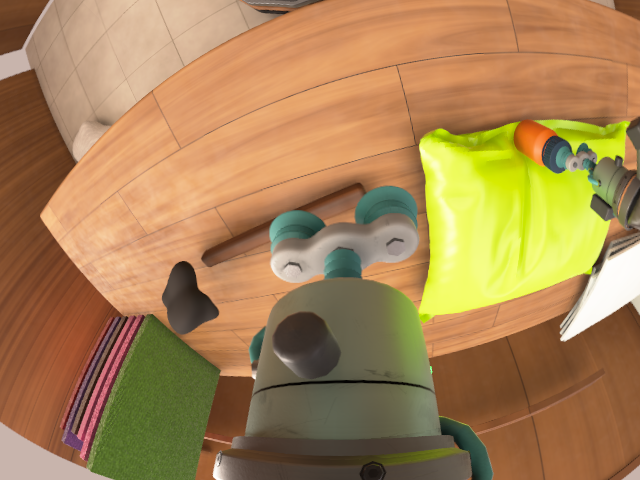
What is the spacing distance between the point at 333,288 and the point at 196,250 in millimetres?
499

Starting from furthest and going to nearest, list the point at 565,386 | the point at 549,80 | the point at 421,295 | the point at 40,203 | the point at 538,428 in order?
the point at 40,203 > the point at 565,386 > the point at 538,428 > the point at 421,295 > the point at 549,80

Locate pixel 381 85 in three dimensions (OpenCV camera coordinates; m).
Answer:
(0.081, -0.204, 0.289)

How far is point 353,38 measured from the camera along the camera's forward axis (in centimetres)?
25.2

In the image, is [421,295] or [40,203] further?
[40,203]

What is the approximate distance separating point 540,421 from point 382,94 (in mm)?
1344

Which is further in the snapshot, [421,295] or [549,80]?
[421,295]

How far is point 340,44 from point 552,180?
0.393 m

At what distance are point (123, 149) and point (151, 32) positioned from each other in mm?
963

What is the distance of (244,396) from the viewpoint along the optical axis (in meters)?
1.252

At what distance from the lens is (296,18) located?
0.237 meters

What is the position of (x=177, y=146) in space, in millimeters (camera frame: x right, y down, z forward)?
(-232, -152, 352)

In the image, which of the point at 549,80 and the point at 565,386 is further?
the point at 565,386

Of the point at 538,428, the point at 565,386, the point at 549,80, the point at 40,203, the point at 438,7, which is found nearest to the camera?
the point at 438,7

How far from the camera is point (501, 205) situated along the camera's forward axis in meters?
0.303

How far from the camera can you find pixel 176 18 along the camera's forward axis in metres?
0.691

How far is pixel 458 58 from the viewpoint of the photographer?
24.9cm

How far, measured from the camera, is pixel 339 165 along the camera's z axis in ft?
1.205

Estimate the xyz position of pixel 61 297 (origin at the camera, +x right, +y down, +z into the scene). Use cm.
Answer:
(-150.1, 33.4, 91.2)

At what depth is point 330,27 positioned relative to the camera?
0.801 ft

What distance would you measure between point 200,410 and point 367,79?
3.489ft

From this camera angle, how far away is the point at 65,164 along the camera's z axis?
1029 millimetres

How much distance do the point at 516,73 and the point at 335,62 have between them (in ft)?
0.899
